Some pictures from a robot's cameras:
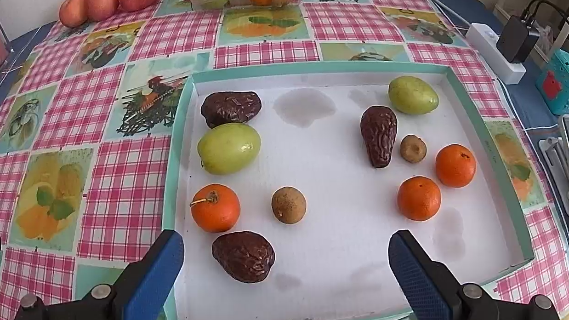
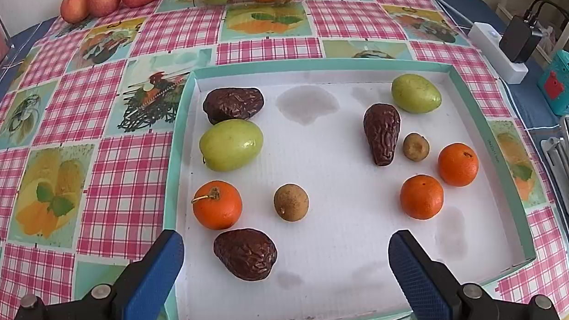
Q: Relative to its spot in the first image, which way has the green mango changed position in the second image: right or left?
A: Left
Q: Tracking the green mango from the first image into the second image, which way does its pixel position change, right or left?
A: Left
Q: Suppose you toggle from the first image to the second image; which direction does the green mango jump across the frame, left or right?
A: Left
